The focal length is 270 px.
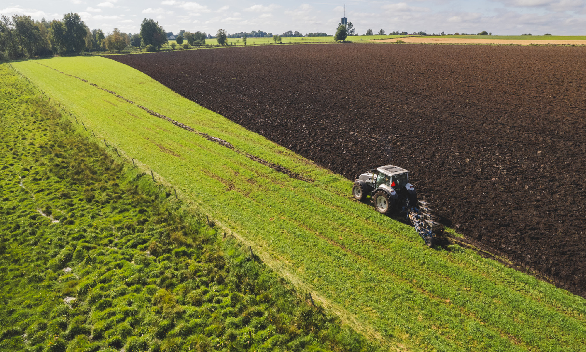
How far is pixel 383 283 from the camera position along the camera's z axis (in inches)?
426

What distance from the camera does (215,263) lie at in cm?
1165

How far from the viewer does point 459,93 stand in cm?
3300

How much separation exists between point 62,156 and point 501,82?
167 feet

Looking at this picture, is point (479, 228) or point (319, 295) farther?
point (479, 228)

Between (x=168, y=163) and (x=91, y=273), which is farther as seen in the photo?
(x=168, y=163)

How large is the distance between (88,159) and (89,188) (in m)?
5.17

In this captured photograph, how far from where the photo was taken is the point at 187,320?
30.5ft

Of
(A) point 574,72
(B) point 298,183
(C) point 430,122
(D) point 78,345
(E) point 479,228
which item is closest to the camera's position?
(D) point 78,345

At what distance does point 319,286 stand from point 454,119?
23.3m

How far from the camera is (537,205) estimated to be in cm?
1461

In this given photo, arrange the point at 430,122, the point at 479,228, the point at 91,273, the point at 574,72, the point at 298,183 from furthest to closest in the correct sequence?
the point at 574,72, the point at 430,122, the point at 298,183, the point at 479,228, the point at 91,273

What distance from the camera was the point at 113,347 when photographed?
8.34 m

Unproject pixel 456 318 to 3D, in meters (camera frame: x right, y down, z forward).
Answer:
(5.84, 5.08, 9.48)

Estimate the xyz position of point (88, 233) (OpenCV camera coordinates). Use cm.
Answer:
(-1008, 281, 1305)

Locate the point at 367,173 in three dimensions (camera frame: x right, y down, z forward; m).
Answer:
(4.56, -0.16, 16.20)

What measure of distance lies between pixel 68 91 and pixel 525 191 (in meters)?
57.8

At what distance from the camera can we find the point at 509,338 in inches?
350

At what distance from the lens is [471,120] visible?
25.1 m

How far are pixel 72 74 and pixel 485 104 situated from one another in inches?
2917

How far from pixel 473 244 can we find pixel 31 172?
2737 centimetres

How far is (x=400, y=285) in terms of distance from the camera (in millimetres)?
10734

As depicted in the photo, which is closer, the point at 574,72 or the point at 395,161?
the point at 395,161
